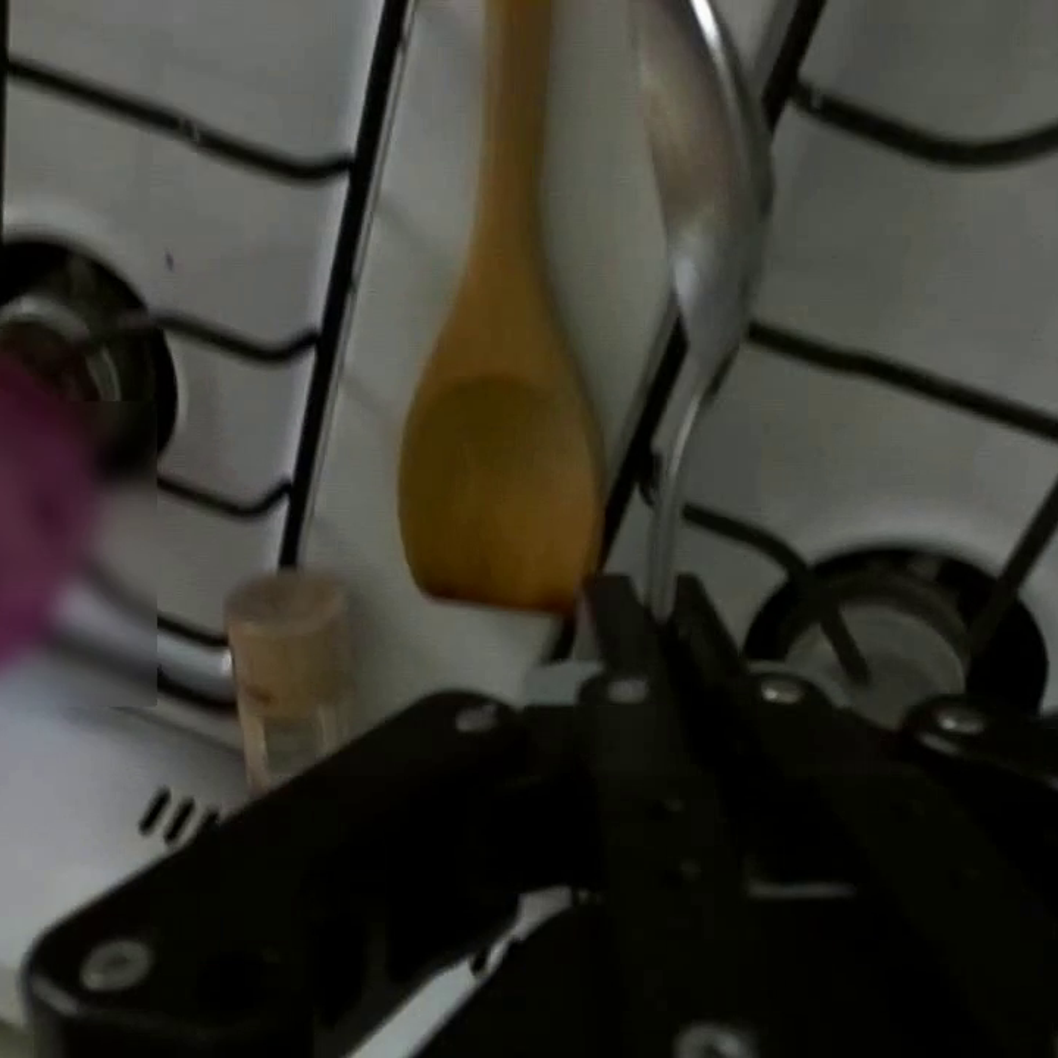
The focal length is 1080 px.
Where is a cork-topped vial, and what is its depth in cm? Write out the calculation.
Pixel: (291, 661)
Edges: (234, 685), (352, 669)
Size in the image = √((352 − 234)² + (685 − 669)²) = 119 px
Real size ≈ 4.3 cm
Distance = focal length × real size / size in the image = 1080 × 4.3 / 119 = 39.0 cm
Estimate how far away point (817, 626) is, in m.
0.371
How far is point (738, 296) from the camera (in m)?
0.158
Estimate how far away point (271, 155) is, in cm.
36.2
